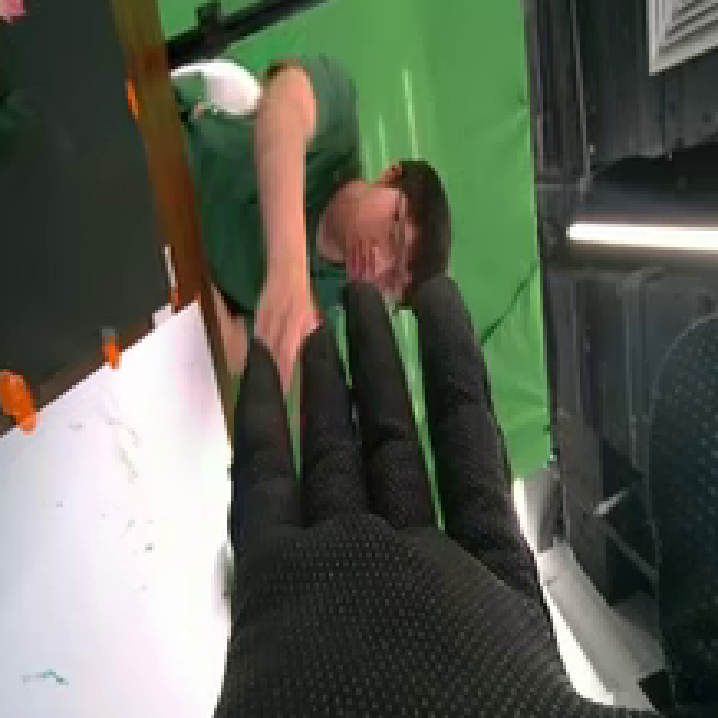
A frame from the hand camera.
Input: What's the distance to the surface at <607, 383> from the camera position?
1. 4.6 metres
2. 1.6 metres
3. 2.7 metres
4. 7.9 metres
Output: 3
Input: What's the distance to the surface at <634, 334> from the camera position?
1. 2.4 metres
2. 1.5 metres
Output: 1
Input: What's the distance to the surface at <614, 103> from the camera position?
1. 1.1 metres
2. 0.2 metres
3. 2.4 metres
4. 0.5 metres
Output: 3
Input: What's the distance to the surface at <663, 690> from the camera position?
1. 1.2 metres
2. 2.5 metres
Output: 2
Input: What's the distance to the surface at <87, 670> from the camera position? No need to be exact.
Output: 0.2 metres
